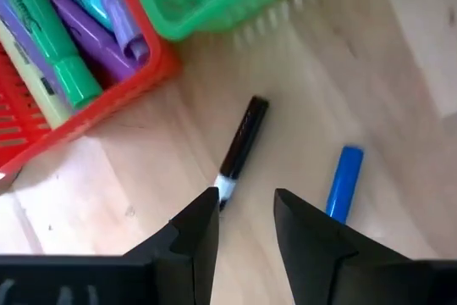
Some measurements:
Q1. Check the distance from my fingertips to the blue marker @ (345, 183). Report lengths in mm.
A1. 55 mm

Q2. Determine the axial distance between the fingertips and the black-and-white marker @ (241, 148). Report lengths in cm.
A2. 4.3 cm

